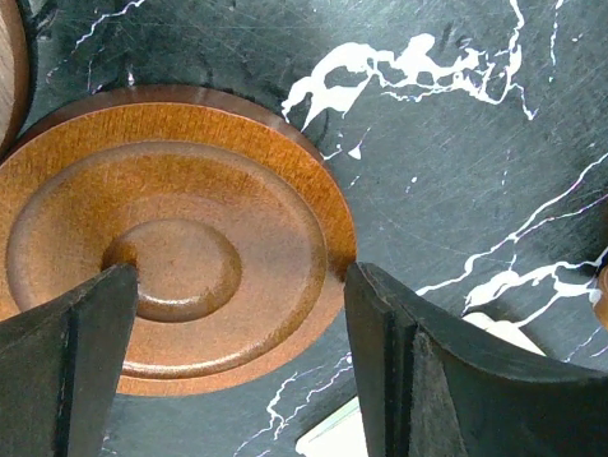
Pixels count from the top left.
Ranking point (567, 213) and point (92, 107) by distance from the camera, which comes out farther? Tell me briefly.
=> Looks like point (567, 213).
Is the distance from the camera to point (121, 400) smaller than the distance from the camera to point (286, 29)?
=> No.
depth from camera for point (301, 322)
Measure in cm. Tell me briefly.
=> Roughly 16.7 centimetres from the viewpoint.
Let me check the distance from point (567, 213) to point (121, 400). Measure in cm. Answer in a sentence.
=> They're about 17.5 centimetres apart.
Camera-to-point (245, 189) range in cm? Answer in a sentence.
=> It's roughly 13.4 centimetres from the lens.
